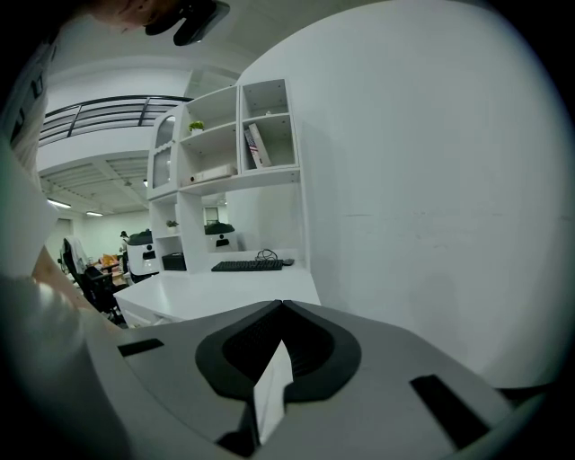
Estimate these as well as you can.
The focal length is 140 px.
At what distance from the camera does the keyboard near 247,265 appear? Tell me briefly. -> 81.5 cm from the camera.
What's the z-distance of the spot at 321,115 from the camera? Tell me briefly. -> About 71.3 cm.
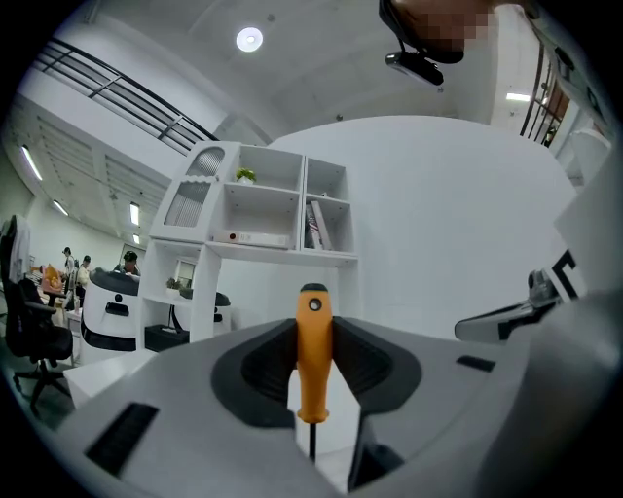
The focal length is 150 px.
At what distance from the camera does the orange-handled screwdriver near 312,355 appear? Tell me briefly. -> 9.8 cm from the camera.
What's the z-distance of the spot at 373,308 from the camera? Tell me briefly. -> About 81.6 cm.
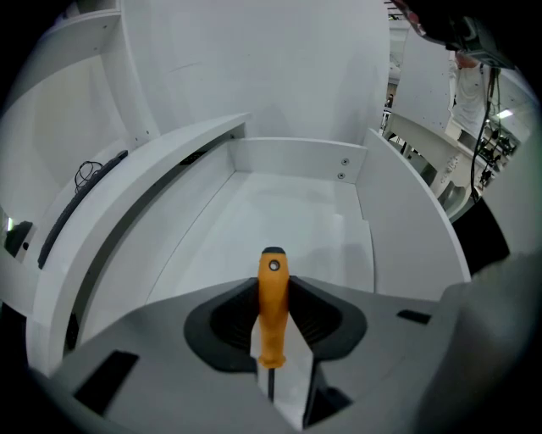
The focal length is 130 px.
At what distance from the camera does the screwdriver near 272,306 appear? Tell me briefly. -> 9.9 cm from the camera.
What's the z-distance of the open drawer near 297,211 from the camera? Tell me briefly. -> About 20.0 cm.
